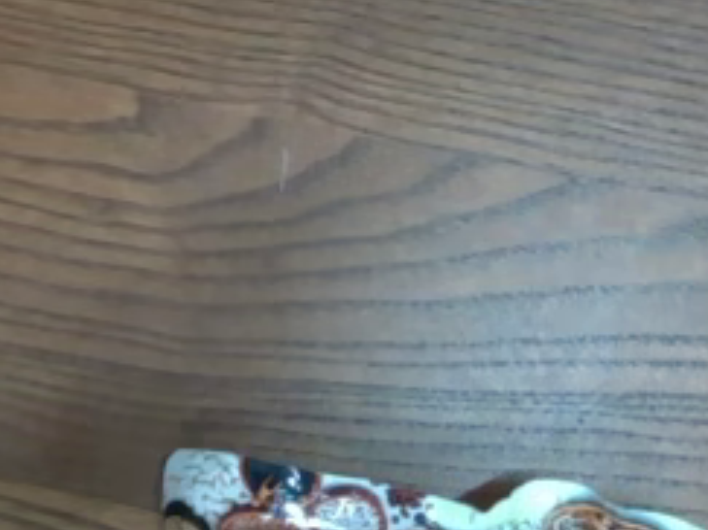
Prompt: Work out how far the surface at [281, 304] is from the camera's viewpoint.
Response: ~0.277m

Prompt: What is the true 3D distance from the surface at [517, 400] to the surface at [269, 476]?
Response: ~0.076m

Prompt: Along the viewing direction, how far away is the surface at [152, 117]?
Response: ~0.284m

